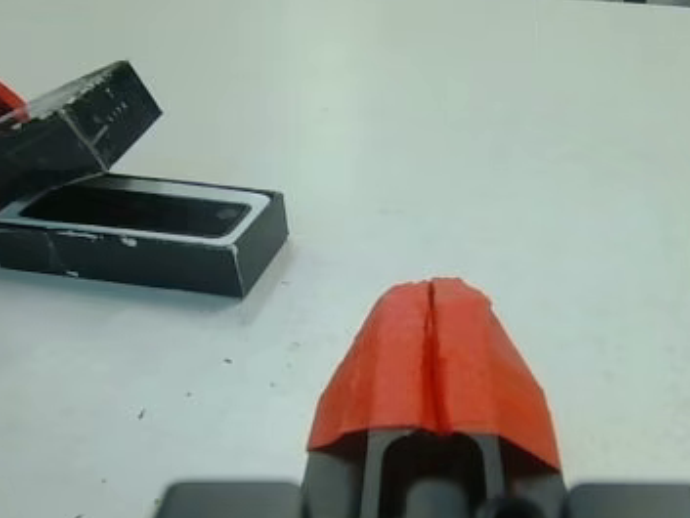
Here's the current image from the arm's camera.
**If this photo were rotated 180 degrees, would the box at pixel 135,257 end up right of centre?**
Yes

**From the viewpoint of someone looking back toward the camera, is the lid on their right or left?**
Right

